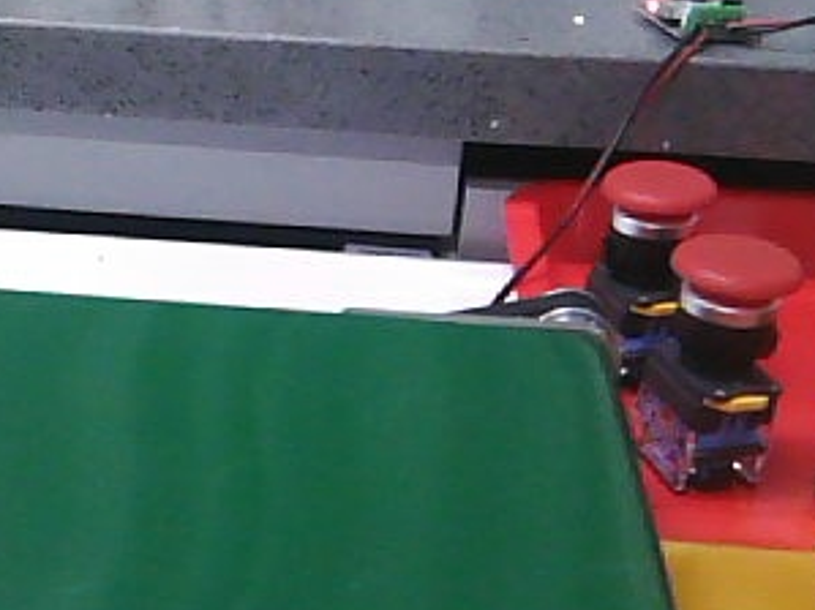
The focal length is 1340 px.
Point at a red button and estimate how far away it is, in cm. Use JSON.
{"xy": [731, 270], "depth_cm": 40.0}
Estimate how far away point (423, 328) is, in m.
0.38
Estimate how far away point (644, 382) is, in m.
0.44
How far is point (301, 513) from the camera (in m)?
0.30
